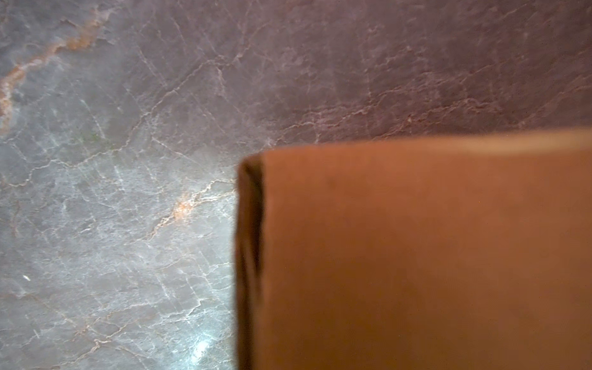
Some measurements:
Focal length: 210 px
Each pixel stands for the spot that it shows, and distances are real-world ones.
Determine the distance from the point at (97,160) to the point at (292,32). Round it.
Roughly 0.14 metres in a straight line.
Along the camera's viewing axis, how much farther is the point at (82,282) than the point at (292,32)? Round it.
Around 0.05 metres deeper.
Which object has the greater depth, the point at (408,18) or the point at (97,160)?
Farther: the point at (97,160)
